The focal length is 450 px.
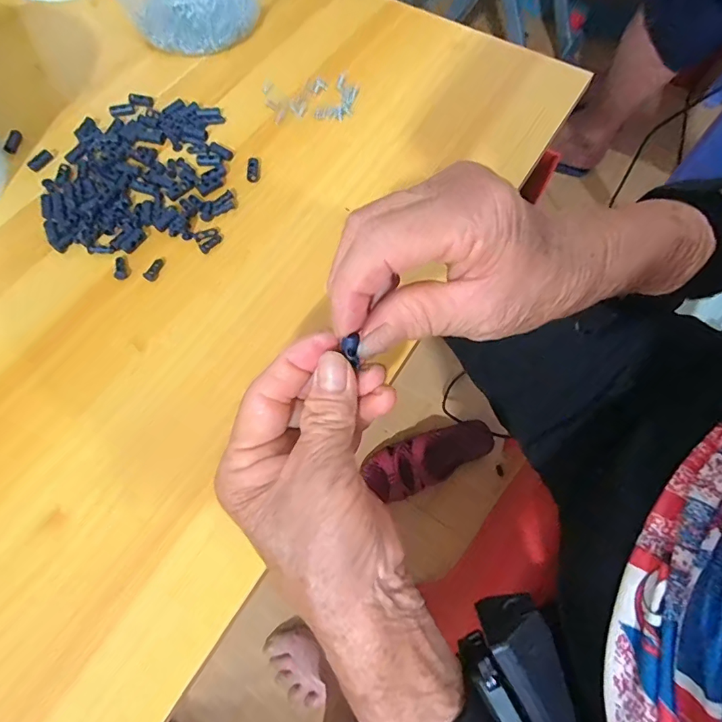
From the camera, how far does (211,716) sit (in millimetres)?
605

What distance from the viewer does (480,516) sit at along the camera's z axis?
0.71 m

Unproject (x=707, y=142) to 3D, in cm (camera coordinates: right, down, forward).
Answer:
(56.0, -35.3, 72.9)

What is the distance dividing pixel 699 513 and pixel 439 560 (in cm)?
50.7

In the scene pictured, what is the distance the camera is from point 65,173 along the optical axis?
33.3cm

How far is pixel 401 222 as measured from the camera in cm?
16.4

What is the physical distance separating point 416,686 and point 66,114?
1.514 ft

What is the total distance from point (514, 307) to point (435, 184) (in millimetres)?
60

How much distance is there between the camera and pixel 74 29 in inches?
16.34

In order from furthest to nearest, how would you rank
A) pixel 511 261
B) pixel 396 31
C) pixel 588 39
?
pixel 588 39, pixel 396 31, pixel 511 261

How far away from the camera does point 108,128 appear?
35.2 centimetres

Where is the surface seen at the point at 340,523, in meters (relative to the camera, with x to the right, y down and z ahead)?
(-0.008, 0.062, 0.174)

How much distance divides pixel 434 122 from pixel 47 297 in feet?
1.01

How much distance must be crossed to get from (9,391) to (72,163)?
0.18 m

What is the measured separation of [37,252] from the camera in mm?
309

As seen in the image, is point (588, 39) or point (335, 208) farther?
point (588, 39)

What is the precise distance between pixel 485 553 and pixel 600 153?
0.85 metres

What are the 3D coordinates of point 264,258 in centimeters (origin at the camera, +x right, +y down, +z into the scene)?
(-6.5, -6.9, 30.5)

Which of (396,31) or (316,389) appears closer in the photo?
(316,389)

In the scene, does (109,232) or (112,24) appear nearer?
(109,232)

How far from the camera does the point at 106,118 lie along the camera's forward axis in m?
0.36

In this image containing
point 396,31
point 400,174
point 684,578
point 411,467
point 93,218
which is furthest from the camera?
point 411,467

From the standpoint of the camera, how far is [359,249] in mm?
171
